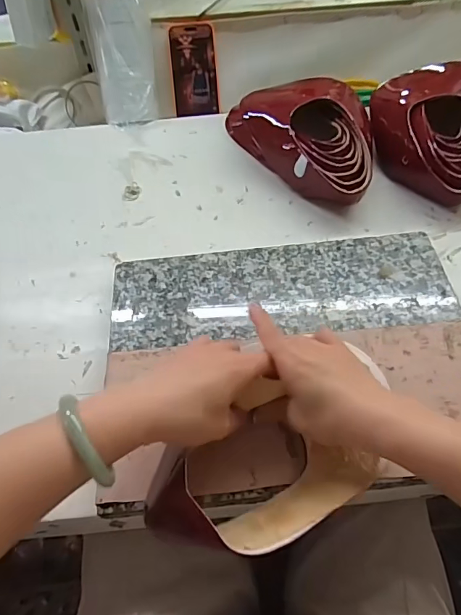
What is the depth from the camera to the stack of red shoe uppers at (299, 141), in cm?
60.5
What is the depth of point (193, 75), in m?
0.737
